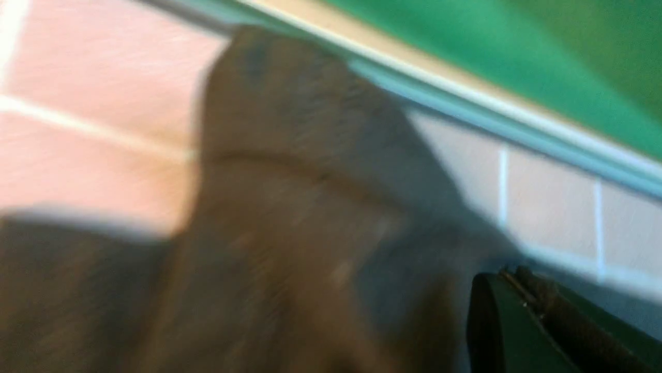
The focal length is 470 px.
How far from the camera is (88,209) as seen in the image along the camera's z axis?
10.5 centimetres

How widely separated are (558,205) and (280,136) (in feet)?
0.355

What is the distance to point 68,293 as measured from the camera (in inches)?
3.92

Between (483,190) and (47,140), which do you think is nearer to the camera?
(47,140)

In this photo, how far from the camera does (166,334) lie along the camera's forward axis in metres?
0.105

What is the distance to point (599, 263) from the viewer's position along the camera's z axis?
0.175 meters

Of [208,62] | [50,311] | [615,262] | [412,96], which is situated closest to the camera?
[50,311]

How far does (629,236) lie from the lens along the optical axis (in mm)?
186

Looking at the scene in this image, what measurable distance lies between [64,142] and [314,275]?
0.067 m

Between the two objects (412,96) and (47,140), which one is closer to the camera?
(47,140)

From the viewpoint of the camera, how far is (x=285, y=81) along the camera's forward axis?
13.5 centimetres

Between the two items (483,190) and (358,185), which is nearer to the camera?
(358,185)

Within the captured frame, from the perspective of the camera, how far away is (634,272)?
182 mm

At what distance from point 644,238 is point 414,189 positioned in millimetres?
113

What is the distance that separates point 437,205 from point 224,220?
67 mm

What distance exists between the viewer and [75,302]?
100 millimetres

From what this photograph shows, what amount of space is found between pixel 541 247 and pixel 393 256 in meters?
0.062

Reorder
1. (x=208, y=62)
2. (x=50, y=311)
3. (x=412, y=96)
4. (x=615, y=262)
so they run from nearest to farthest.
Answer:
(x=50, y=311) < (x=208, y=62) < (x=412, y=96) < (x=615, y=262)

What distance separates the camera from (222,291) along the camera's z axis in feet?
0.371

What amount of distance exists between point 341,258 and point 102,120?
6.8 centimetres

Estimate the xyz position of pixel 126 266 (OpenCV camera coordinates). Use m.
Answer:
(-0.046, 0.017, 0.106)

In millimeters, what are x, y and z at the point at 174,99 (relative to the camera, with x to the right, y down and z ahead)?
(-40, -24, 119)

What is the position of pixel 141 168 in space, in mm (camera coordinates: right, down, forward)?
(-46, -6, 112)
